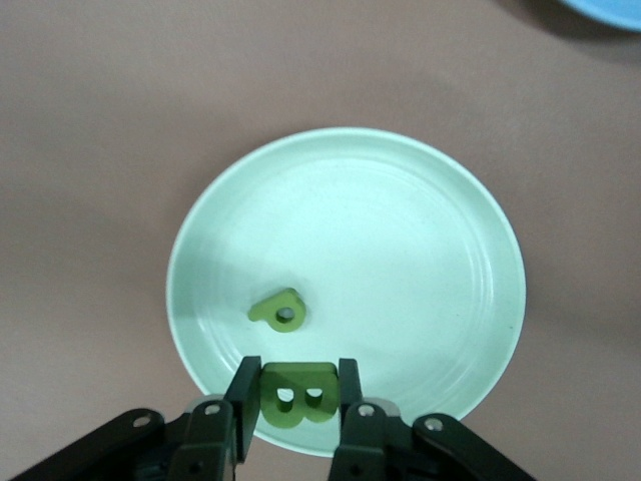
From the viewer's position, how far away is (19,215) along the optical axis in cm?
23.7

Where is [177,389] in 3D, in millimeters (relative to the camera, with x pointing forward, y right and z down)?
(266, -101, 100)

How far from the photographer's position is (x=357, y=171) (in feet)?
0.709

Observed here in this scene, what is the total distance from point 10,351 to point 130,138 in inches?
6.77

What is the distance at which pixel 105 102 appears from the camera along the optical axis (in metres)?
0.218

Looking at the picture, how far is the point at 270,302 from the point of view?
0.232 metres

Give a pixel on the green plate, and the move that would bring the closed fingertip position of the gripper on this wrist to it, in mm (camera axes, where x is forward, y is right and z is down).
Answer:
(421,251), offset (66, 68, -59)

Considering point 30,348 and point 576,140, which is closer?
point 576,140

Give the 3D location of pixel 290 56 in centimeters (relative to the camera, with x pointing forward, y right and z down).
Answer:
(21.0, -1.8, -10.2)

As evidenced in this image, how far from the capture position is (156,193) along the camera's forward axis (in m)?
0.231

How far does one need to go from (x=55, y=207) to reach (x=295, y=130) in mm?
155

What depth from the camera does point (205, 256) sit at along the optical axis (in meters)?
0.222

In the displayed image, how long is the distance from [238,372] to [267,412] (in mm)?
19

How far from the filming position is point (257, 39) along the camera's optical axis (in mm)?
208

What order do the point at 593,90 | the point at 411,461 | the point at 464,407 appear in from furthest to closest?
the point at 464,407 > the point at 593,90 > the point at 411,461

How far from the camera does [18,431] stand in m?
0.279

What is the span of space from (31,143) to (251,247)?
142 mm

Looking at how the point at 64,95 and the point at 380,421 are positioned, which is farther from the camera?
the point at 64,95
